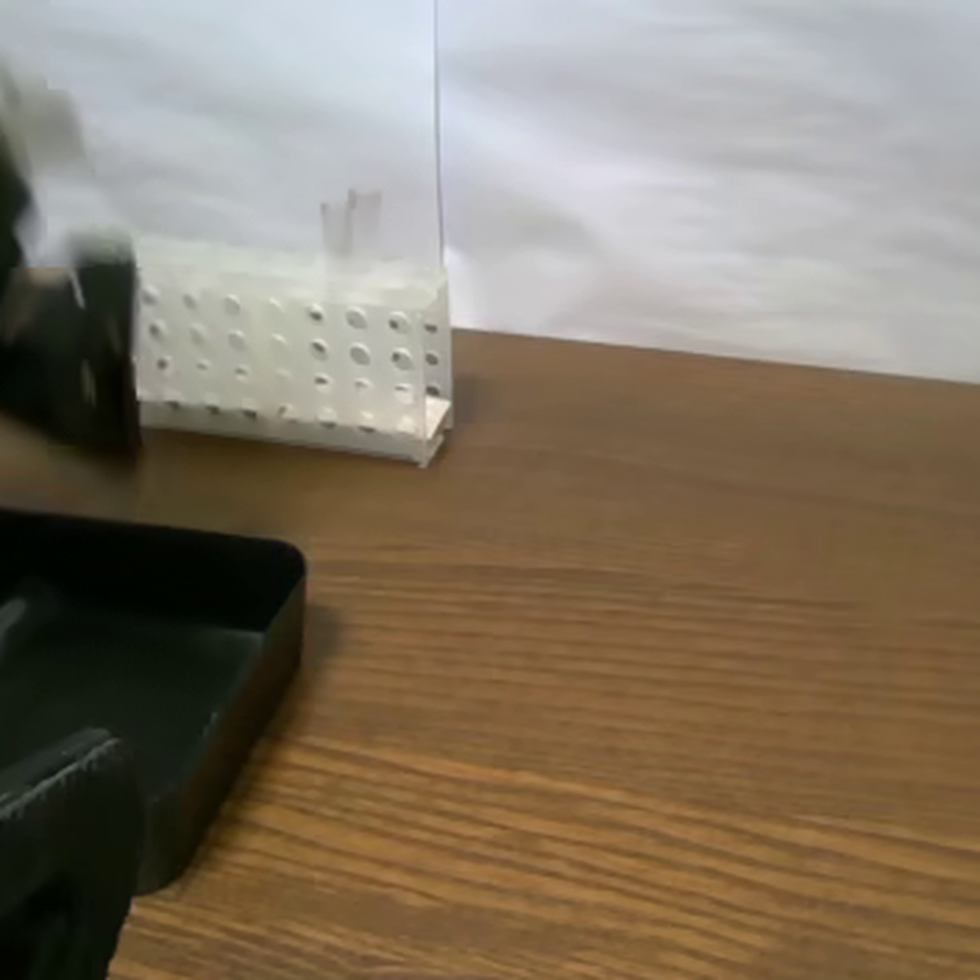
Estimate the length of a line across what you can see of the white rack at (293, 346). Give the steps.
Real span ≈ 9.9 cm
Edge pixels: (283, 441), (301, 258)
Apparent span = √((301 − 283)² + (441 − 258)²) = 184 px
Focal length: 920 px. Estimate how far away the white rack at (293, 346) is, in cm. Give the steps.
Distance = focal length × real span ÷ apparent span = 920 × 9.9 ÷ 184 = 49.5 cm
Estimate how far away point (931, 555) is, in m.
0.445
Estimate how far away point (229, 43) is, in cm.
57.9
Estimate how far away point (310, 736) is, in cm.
33.0
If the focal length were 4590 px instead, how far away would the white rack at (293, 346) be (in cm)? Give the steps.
Distance = focal length × real span ÷ apparent span = 4590 × 9.9 ÷ 184 = 247.0 cm
